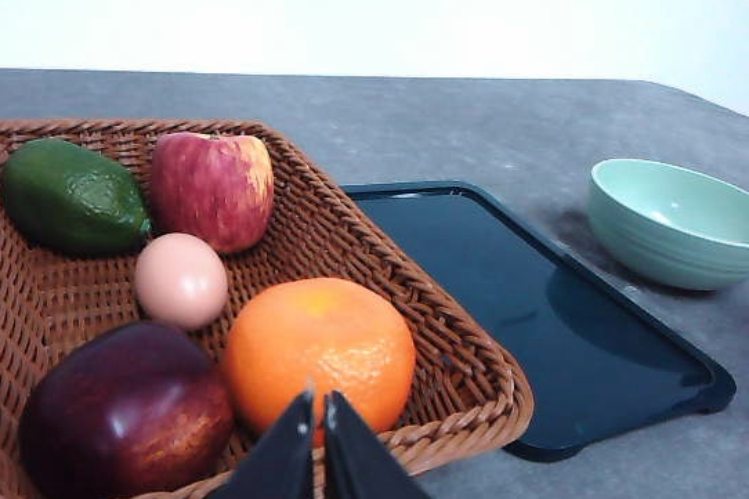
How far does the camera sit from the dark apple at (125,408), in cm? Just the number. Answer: 19.3
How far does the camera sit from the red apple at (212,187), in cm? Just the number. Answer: 33.5
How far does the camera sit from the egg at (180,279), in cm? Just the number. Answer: 28.9
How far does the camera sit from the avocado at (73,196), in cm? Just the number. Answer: 32.7
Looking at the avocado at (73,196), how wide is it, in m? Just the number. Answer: 0.058
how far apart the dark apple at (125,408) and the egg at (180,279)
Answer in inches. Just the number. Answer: 4.1
